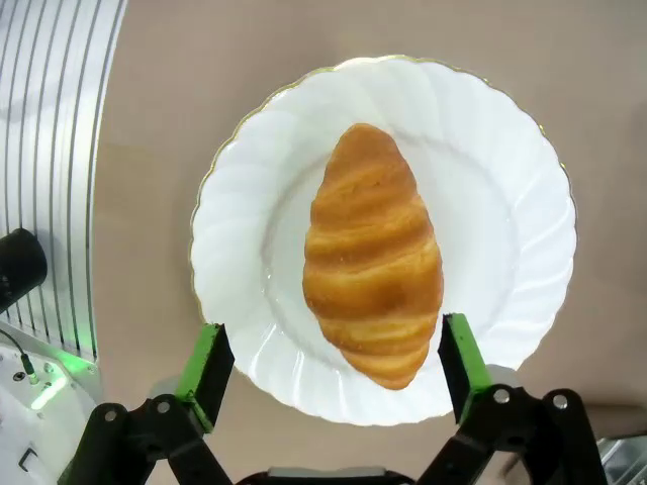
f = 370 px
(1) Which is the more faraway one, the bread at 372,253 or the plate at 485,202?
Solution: The plate
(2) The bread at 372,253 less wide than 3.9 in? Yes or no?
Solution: Yes
